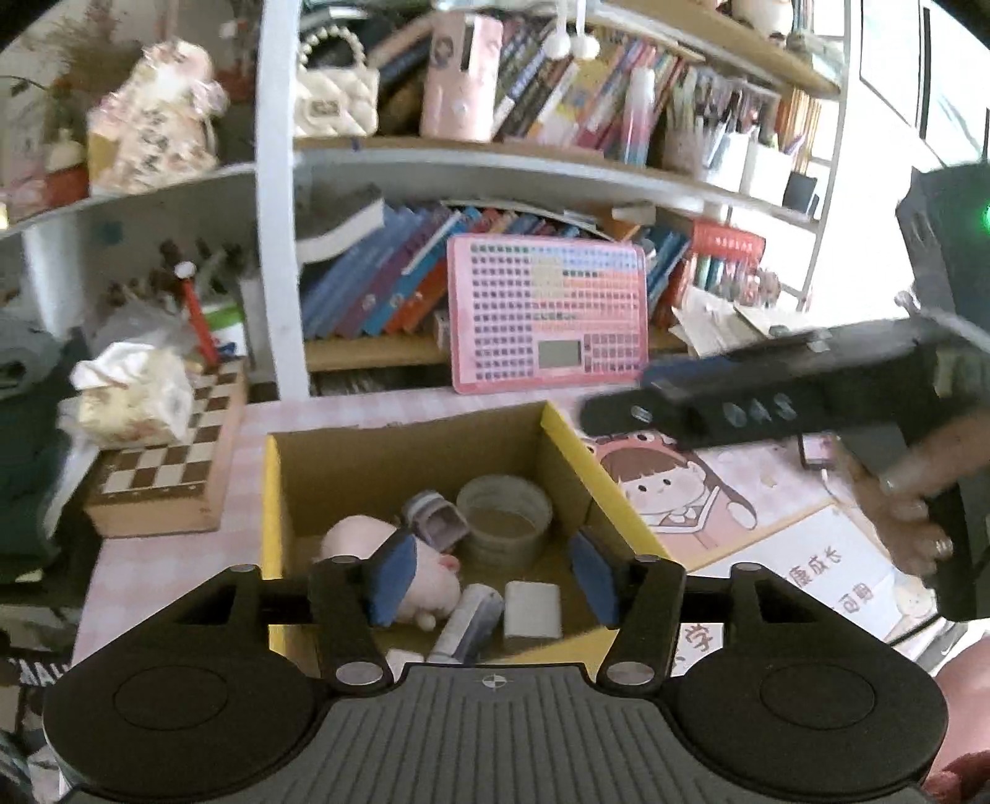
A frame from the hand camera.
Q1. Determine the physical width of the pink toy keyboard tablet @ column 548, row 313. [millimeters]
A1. 217 mm

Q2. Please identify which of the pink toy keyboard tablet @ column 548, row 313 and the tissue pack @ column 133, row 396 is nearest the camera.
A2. The tissue pack

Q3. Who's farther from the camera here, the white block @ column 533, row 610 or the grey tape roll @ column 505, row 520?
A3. The grey tape roll

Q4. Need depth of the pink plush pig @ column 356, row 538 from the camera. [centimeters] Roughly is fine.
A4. 30 cm

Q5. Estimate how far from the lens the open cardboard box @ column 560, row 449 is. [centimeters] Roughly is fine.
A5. 38 cm

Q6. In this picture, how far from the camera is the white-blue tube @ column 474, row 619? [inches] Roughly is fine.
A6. 12 in

